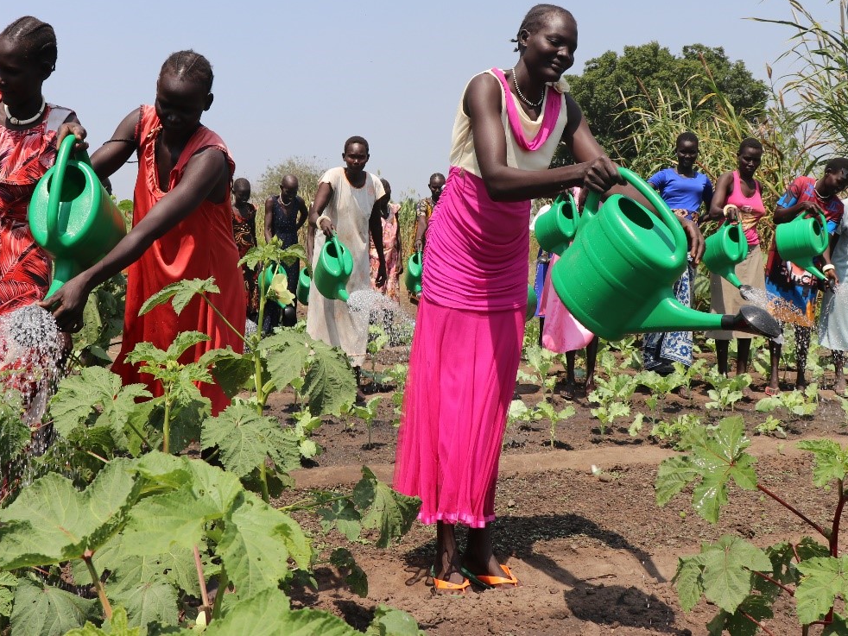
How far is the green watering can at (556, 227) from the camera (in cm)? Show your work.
Opposite edges: (558, 195), (558, 255)
Real span ~ 21.2 cm
Span in the image = 255 - 195 = 60 px
Focal length ~ 1080 px
Distance = focal length * real span / span in the image = 1080 * 21.2 / 60 = 381.6 cm
